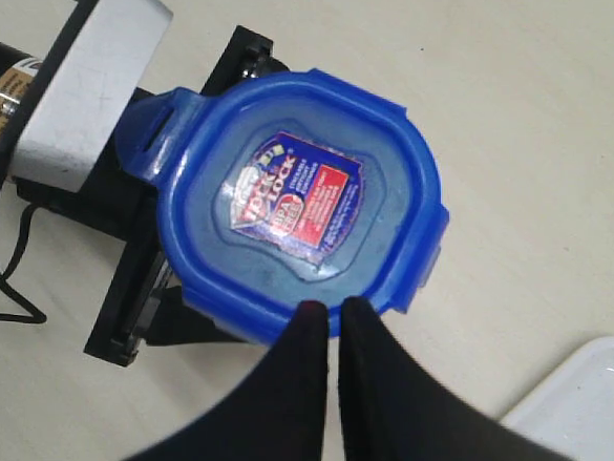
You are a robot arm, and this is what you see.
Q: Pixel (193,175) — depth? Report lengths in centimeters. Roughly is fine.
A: approx. 16 centimeters
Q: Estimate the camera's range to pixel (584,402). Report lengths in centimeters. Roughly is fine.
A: approx. 30 centimeters
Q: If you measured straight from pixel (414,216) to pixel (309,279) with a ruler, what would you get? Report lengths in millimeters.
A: approx. 38 millimeters
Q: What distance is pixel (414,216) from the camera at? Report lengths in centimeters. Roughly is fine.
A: approx. 16 centimeters
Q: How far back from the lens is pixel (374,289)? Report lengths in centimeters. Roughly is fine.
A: approx. 16 centimeters
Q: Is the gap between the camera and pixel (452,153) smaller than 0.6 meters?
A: yes
